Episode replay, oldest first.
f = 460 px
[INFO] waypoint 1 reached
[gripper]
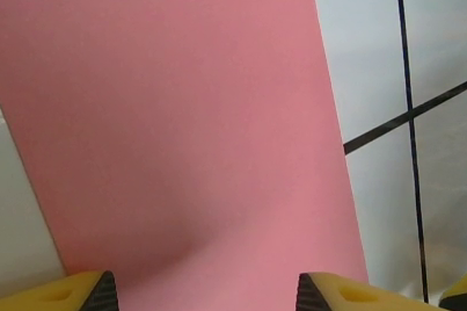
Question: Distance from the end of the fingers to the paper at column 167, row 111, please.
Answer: The separation between the fingertips and the paper at column 167, row 111 measures 1.6 inches.

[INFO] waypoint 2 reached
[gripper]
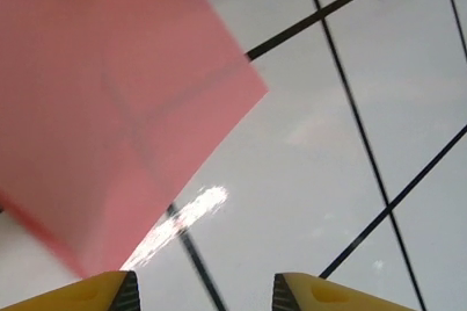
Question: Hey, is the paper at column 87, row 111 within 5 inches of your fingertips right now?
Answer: Yes

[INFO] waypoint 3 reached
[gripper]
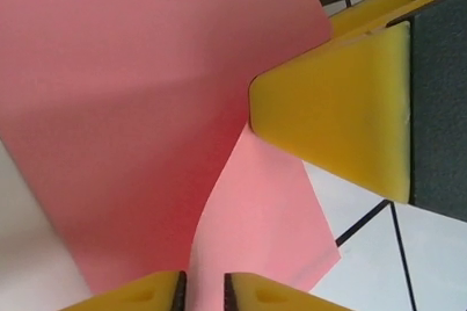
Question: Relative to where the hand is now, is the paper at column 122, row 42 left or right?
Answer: Relative to the end effector, the paper at column 122, row 42 falls on the left.

